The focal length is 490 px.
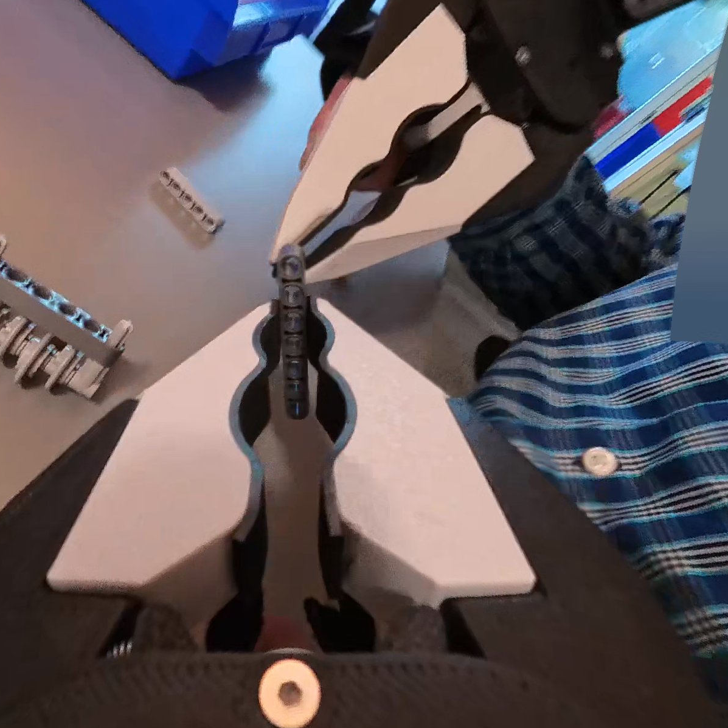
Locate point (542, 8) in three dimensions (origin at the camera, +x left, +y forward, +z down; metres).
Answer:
(-0.060, 0.182, -0.126)

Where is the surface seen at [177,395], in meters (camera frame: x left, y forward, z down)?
(0.037, 0.091, 0.006)

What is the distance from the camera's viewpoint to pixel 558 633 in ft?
0.206

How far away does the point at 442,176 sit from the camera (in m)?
0.173

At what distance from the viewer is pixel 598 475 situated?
0.640ft

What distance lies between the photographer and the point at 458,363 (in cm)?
35.5

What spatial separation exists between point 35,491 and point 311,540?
0.425 ft

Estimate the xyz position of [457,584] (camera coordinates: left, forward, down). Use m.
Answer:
(-0.011, 0.066, 0.028)

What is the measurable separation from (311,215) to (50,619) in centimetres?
12.8

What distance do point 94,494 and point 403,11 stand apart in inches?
6.76

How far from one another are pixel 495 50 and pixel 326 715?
0.202 m

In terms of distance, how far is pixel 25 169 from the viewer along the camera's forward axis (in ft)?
0.586

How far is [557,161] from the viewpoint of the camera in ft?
0.638

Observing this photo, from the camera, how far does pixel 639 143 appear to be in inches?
174.58

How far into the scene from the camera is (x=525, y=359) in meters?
0.263

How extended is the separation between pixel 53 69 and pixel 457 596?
28.8cm

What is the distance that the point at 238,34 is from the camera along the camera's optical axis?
27.3cm
